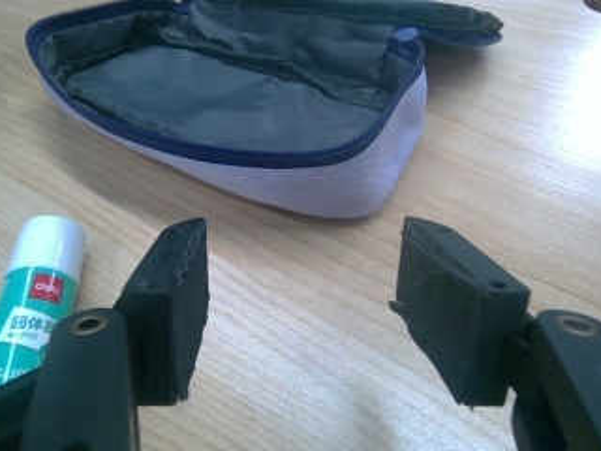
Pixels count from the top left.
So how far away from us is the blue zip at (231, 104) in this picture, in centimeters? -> 23.1
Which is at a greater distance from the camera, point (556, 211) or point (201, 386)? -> point (556, 211)
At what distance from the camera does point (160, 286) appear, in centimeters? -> 6.9
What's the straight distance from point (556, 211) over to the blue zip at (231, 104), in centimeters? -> 16.9
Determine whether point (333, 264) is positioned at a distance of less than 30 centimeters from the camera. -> Yes
